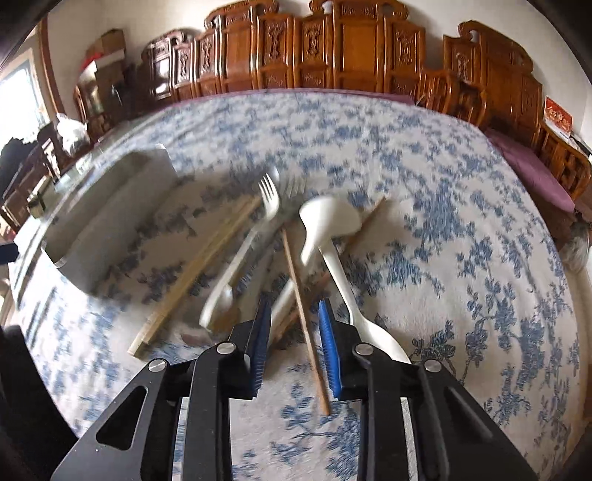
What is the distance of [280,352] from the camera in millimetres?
139

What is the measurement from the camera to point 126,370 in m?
0.127

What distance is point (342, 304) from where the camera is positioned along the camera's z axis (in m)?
0.157

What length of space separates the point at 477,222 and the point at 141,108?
2203 mm

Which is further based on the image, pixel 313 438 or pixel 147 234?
pixel 147 234

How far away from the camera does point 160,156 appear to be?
23.2 cm

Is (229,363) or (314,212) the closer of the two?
(229,363)

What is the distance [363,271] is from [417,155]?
0.764 ft

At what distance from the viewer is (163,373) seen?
2.45 inches

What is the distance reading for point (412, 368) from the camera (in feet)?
0.228

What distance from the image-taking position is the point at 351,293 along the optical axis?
15.6 centimetres

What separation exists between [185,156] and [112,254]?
21.3 centimetres

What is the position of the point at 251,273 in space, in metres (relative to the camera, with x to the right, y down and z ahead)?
(-0.034, 0.019, 0.179)

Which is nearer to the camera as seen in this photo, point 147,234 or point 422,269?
point 422,269

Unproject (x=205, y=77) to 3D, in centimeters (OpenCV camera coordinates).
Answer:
(-59.2, -114.1, 109.8)

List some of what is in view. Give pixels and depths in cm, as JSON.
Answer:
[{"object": "thin brown chopstick", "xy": [303, 315], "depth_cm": 15.1}]

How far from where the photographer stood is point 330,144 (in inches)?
12.13

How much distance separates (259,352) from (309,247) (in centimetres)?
10.3
